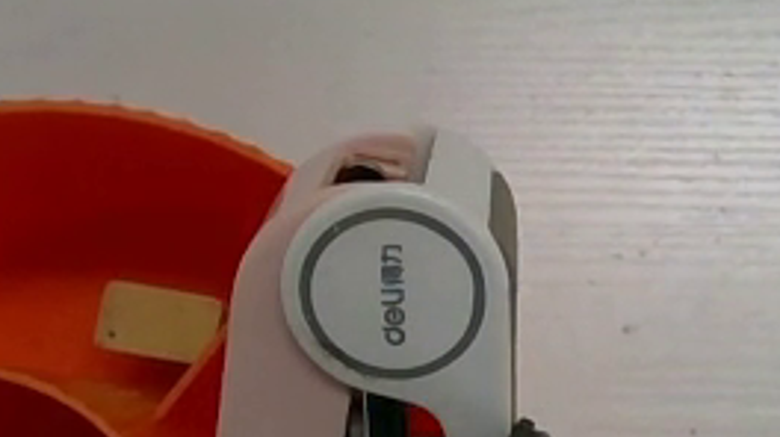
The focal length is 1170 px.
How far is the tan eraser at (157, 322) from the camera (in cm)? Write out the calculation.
Real size ≈ 1.3 cm
Opposite edges: (151, 359), (164, 286)
Apparent size = sqrt((164 - 151)^2 + (359 - 286)^2) = 74 px
Distance from the camera = focal length * real size / apparent size = 1170 * 1.3 / 74 = 20.6 cm
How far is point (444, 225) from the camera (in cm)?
12.9
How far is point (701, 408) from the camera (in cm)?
26.9
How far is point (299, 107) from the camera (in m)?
0.276
